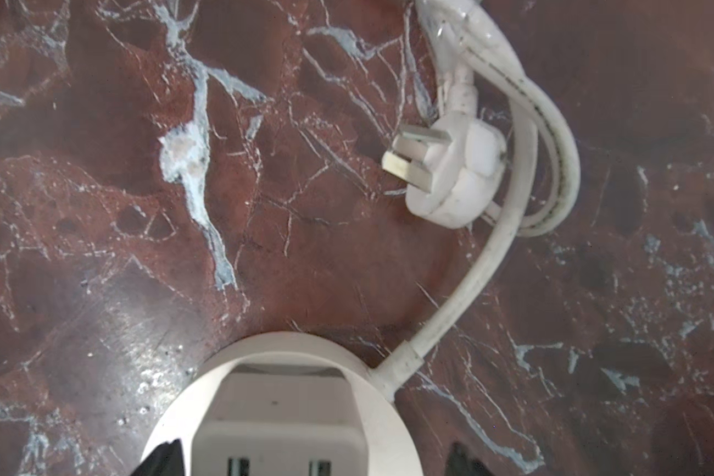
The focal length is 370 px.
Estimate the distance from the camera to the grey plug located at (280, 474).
about 8.2 centimetres
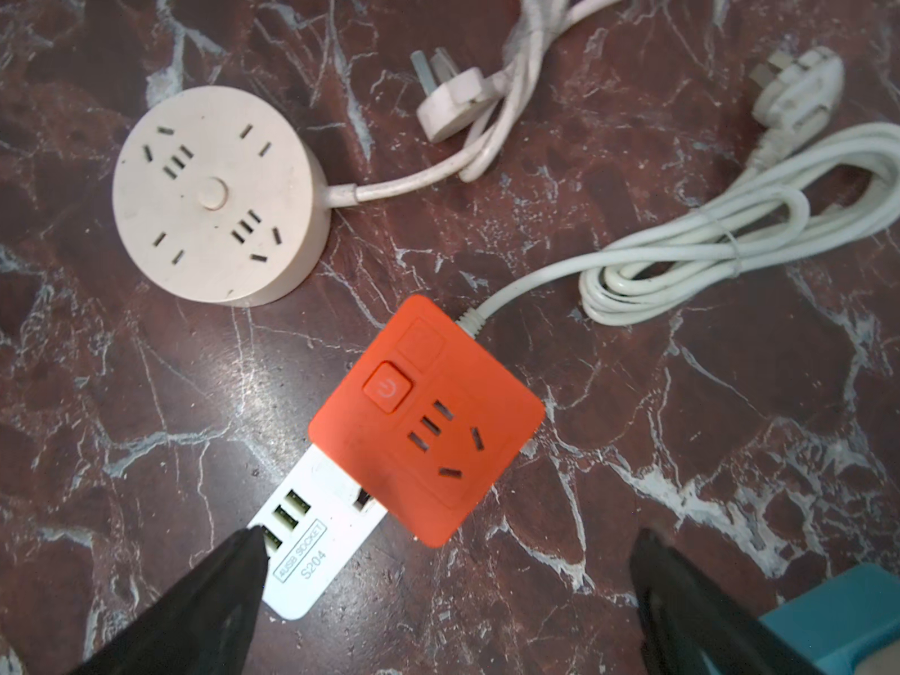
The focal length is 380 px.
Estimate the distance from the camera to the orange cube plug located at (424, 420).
about 12.8 centimetres
